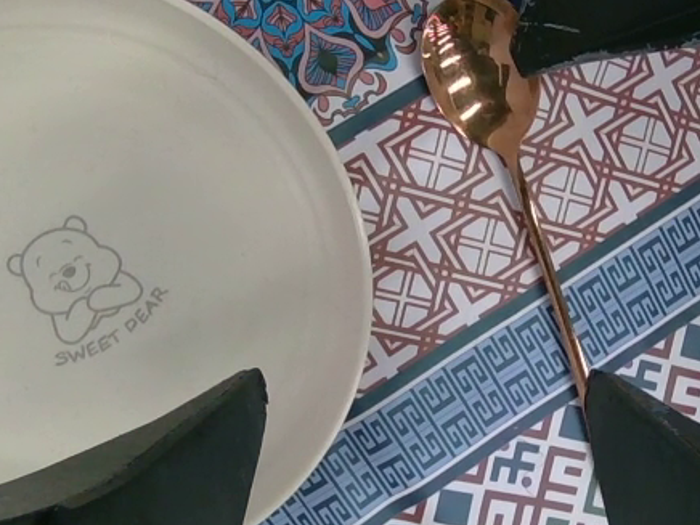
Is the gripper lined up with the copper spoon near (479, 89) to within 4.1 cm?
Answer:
yep
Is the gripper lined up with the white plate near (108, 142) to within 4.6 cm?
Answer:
nope
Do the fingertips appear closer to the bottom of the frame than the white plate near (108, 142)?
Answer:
yep
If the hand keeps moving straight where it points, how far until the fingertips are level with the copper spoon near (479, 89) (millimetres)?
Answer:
119 mm
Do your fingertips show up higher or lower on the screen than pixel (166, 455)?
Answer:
higher
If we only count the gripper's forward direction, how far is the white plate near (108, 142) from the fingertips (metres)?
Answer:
0.095 m
